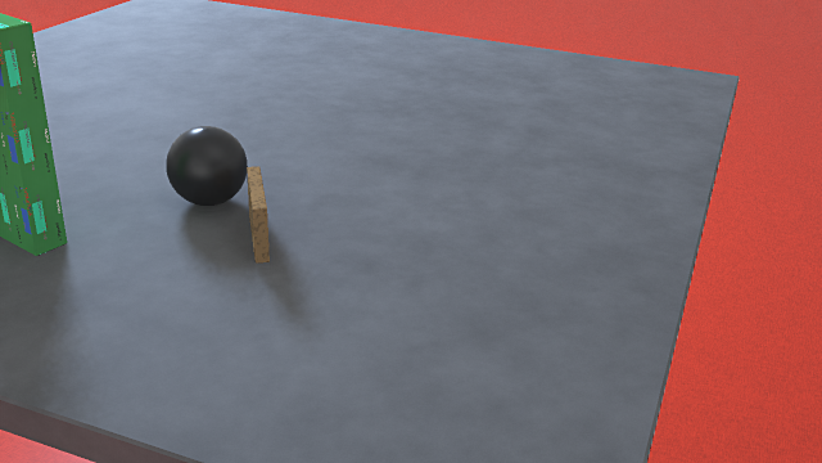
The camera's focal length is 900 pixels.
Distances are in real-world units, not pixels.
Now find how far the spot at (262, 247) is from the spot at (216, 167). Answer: approximately 9.8 cm
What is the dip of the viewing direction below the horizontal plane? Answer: approximately 28 degrees
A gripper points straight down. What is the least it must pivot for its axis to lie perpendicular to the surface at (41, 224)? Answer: approximately 90 degrees
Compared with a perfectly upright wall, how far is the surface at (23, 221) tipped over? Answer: approximately 1 degree
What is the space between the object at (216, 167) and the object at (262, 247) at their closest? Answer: approximately 1.4 cm
